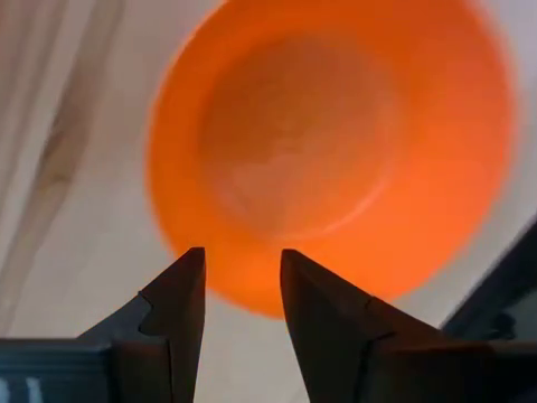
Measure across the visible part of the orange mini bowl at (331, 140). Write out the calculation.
Actual size ≈ 12.1 cm
Edges: (148, 158), (510, 158)
Size in pixels = 510 - 148 = 362 px
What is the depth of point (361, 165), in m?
0.166
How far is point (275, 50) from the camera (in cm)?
14.5
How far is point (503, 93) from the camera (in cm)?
11.4
